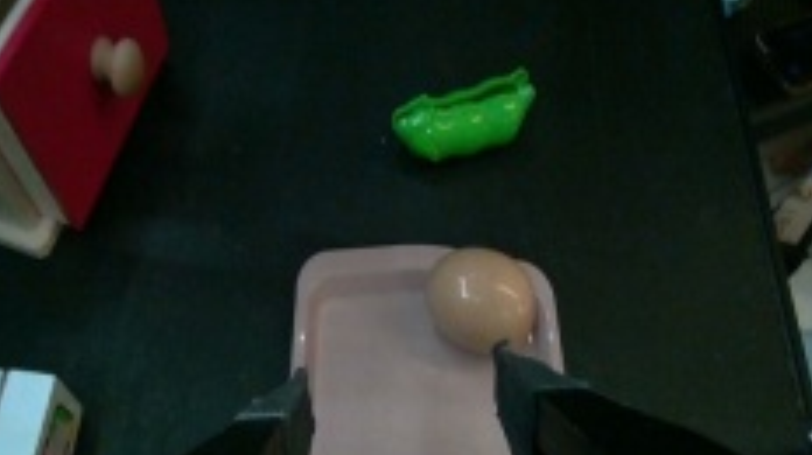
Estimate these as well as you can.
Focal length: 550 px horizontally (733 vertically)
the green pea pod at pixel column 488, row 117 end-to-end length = 8.6 centimetres.
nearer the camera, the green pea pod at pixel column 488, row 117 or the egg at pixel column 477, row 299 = The egg.
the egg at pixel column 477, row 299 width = 5.6 centimetres.
